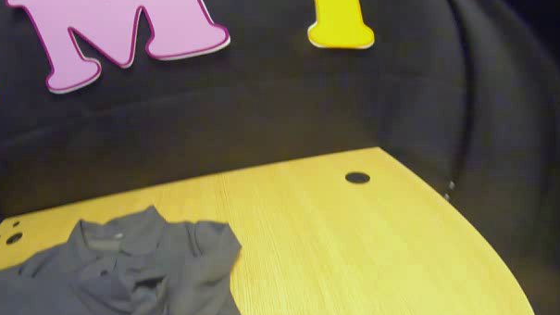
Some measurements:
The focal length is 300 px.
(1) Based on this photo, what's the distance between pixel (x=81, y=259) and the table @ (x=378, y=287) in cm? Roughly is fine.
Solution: 51
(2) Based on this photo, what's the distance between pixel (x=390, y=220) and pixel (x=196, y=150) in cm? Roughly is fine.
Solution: 44
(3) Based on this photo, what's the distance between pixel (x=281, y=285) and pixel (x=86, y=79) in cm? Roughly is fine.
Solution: 53
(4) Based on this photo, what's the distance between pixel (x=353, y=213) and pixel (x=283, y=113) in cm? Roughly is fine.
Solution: 28
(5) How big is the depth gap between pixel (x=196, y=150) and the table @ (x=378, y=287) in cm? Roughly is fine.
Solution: 30
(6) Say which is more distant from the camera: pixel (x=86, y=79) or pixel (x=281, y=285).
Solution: pixel (x=86, y=79)
